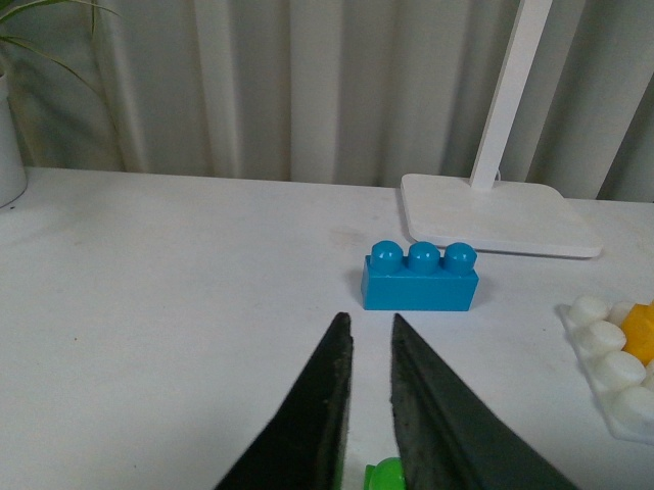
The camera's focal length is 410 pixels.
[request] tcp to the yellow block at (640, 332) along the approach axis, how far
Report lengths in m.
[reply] 0.162 m
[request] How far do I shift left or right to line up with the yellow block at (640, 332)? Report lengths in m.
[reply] right: 0.235 m
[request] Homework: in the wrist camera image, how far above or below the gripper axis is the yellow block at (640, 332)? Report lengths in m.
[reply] down: 0.146 m
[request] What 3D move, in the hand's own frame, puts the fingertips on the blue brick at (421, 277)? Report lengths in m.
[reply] right: 0.071 m, down: 0.128 m, forward: 0.213 m
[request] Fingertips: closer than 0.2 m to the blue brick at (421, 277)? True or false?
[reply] false
